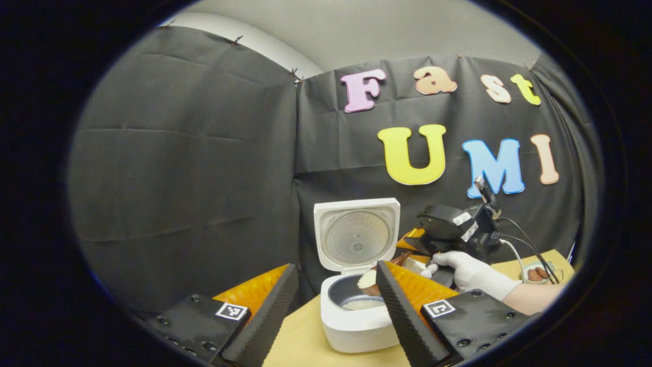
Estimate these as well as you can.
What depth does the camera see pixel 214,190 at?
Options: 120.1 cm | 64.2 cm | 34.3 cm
64.2 cm

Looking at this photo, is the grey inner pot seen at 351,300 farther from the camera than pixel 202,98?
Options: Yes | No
No

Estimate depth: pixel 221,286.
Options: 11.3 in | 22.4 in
22.4 in

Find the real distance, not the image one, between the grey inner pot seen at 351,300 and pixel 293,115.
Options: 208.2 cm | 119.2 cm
119.2 cm

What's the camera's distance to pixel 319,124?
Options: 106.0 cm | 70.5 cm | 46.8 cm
106.0 cm

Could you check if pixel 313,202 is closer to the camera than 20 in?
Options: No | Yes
No

